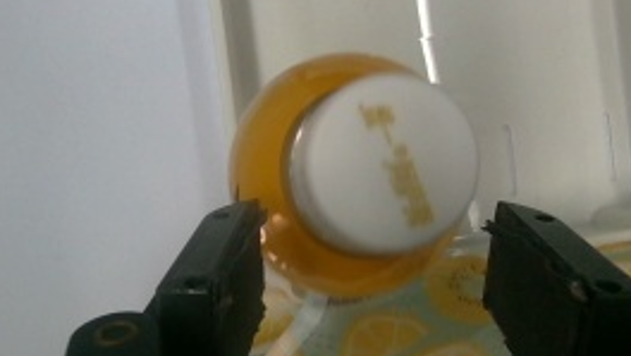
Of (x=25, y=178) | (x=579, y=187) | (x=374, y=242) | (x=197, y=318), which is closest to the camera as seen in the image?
(x=197, y=318)

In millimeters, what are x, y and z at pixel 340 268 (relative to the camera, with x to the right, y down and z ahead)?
(7, 24, 137)

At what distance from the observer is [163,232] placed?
243 millimetres

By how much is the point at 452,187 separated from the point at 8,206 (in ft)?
0.67

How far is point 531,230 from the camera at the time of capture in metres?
0.09

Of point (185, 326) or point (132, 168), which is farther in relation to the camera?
point (132, 168)

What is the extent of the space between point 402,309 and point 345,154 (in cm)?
8.5

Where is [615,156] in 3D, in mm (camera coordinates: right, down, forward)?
(153, -11, 264)

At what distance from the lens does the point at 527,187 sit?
260 mm

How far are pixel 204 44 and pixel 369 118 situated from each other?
5.70 inches

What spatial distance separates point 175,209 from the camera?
0.801 ft

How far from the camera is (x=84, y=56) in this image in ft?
0.80

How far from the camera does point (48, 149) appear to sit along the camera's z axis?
239 millimetres

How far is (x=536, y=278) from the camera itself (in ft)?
0.28

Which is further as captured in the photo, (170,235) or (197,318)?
(170,235)

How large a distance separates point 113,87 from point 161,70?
0.02 metres

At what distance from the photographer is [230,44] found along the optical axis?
0.802ft

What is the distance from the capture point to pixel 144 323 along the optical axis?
6.9 cm

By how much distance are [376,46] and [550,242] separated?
0.18m

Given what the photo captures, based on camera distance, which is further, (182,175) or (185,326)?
(182,175)

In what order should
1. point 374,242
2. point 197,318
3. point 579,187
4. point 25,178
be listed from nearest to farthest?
point 197,318
point 374,242
point 25,178
point 579,187

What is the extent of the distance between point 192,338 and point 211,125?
0.603ft

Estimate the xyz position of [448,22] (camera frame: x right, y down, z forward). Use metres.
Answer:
(0.065, -0.075, 0.259)
